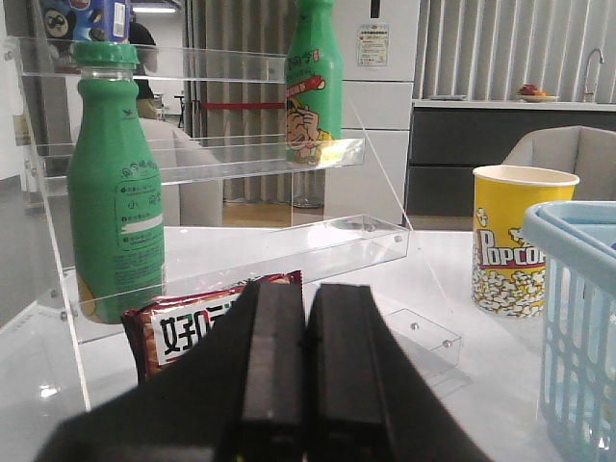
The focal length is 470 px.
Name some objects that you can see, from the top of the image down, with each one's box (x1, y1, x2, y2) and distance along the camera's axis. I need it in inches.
1. green bottle: [286, 0, 343, 207], 20.4 in
2. green bottle: [67, 41, 165, 323], 13.1 in
3. beige chair: [503, 126, 616, 200], 62.7 in
4. yellow popcorn bucket: [473, 165, 579, 318], 22.8 in
5. light blue plastic basket: [523, 201, 616, 462], 12.2 in
6. dark red snack packet: [121, 270, 302, 383], 12.7 in

